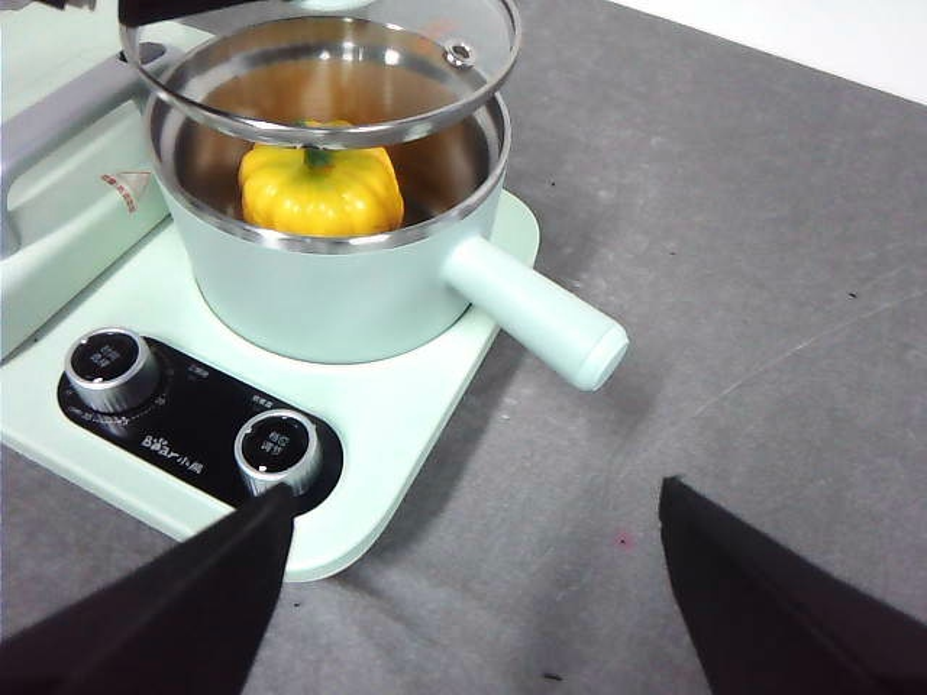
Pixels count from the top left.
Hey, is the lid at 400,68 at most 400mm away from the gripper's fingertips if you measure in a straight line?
Yep.
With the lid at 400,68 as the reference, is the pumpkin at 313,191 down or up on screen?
Down.
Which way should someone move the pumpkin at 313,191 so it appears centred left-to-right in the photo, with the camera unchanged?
Right.
